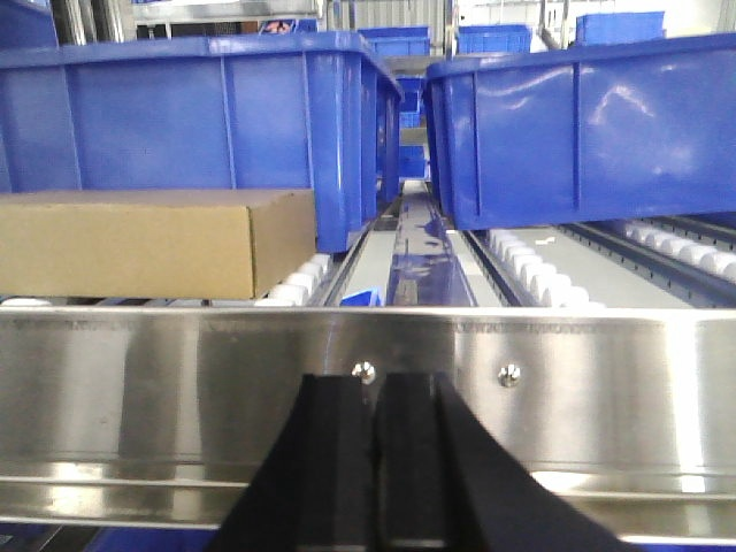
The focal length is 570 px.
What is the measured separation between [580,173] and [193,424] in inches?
19.41

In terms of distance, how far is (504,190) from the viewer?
2.011 ft

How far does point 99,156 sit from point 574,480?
453mm

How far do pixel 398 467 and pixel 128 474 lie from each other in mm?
206

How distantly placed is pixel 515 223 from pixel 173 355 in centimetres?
45.4

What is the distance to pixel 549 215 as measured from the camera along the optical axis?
61.4 centimetres

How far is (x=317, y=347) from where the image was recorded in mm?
236

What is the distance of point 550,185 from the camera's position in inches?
23.97

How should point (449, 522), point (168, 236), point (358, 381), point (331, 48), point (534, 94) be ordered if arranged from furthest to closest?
point (534, 94) → point (331, 48) → point (168, 236) → point (358, 381) → point (449, 522)

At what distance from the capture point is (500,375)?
0.232 meters

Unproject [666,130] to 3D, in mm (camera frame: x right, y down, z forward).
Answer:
(307, -128, 585)

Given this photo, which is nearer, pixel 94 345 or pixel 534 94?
pixel 94 345

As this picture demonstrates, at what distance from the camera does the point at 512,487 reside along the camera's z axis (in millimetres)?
75

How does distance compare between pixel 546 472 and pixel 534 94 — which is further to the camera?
pixel 534 94

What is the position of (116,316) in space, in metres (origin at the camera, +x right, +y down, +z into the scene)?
(-0.105, 0.026, 0.242)

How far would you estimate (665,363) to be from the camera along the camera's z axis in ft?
0.733

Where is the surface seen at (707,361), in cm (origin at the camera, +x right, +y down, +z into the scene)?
(13.2, 4.1, 22.1)

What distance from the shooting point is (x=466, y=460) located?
3.23 inches

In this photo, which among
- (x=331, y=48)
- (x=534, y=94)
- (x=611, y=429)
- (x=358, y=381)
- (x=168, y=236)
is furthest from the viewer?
(x=534, y=94)

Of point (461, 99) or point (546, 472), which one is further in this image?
point (461, 99)

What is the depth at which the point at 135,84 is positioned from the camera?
0.479 meters

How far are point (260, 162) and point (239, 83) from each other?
6.5cm

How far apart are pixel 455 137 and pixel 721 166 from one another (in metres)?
0.271
